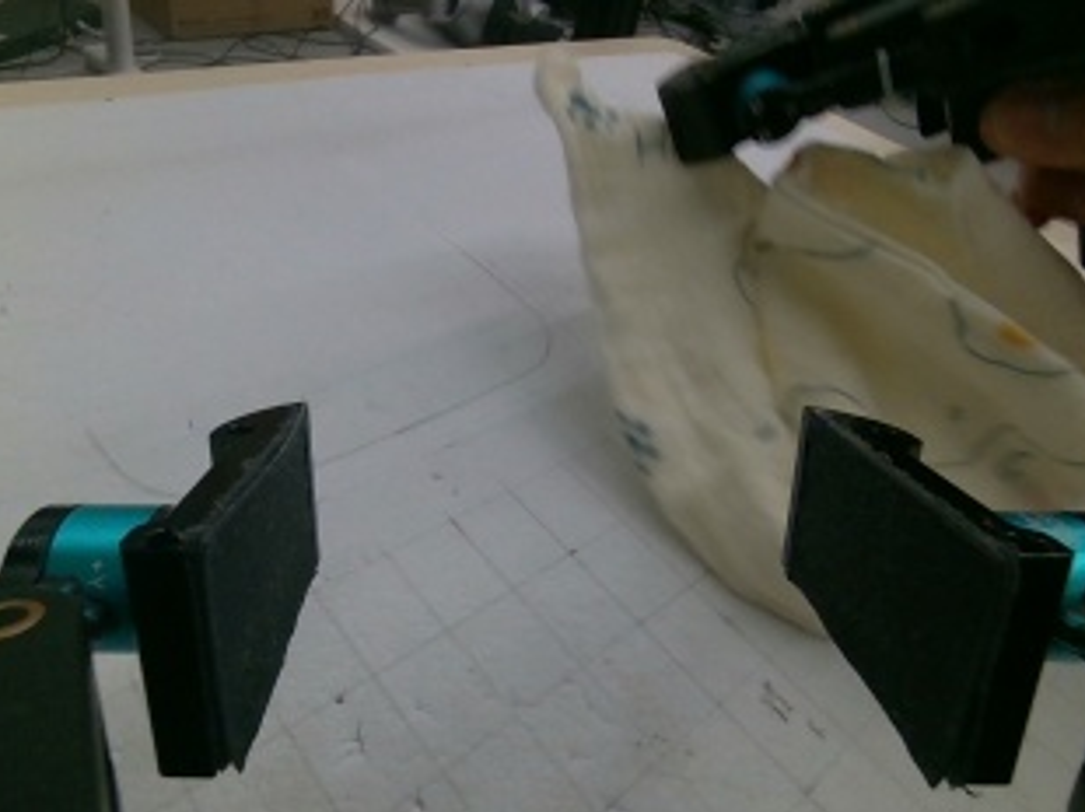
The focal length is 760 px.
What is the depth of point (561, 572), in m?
0.19
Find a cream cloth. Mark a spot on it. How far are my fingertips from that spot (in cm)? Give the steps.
Where the fingertips would meet: pixel (544, 470), depth ≈ 11.4 cm
Cream cloth: pixel (859, 288), depth ≈ 19.8 cm
Ahead = object depth - fingertip depth = 19.8 - 11.4 = 8.4 cm
Right of the fingertips ≈ 8.9 cm
Down from the fingertips ≈ -4.2 cm
Straight-line distance = sqrt(ahead^2 + right^2 + down^2) = sqrt(8.4^2 + 8.9^2 + (-4.2)^2) = 12.9 cm
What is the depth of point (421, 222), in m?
0.30
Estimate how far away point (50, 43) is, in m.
1.88
